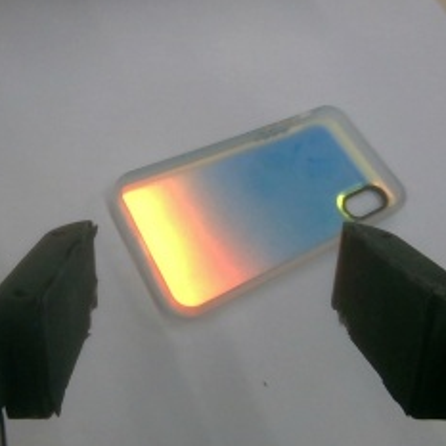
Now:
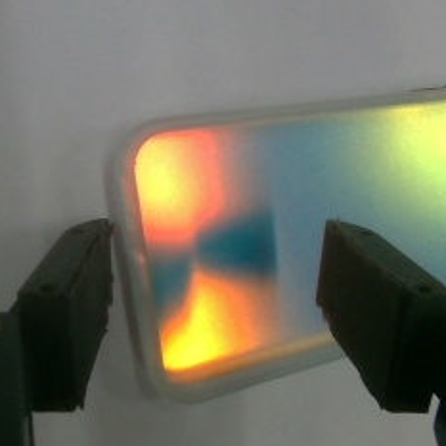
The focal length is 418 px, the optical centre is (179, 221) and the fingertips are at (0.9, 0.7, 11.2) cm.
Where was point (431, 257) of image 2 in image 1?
[324, 210]
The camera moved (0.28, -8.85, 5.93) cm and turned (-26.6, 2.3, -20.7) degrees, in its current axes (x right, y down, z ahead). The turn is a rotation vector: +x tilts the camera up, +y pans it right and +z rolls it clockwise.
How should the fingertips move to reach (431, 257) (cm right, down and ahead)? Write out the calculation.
Same point in image 1: (324, 210)
Lens distortion: small
Corrected for the turn = (324, 210) rotated by (26.6, -2.3, 20.7) degrees = (350, 62)
Parallax in y = 62 - 257 = -195 px
Pixels from centre = 62 - 221 = -159 px
Depth = (focal length * move down - pixels from centre * move ahead) / parallax = (418 * (-8.85) - (-159) * 5.93) / (-195) = (-3699.3 - (-942.87)) / (-195) = -2756.43 / (-195) = 14.1 cm
Right of the camera = (x - centre x) * depth / focal length = (431 - 179) * 14.1 / 418 = 8.5 cm
Down from the camera = (y - centre y) * depth / focal length = (257 - 221) * 14.1 / 418 = 1.2 cm
Offset = (right, down, depth) - fingertips = (8.5, 1.2, 14.1) - (0.9, 0.7, 11.2) = (7.6, 0.5, 2.9) cm
Between the fingers? no
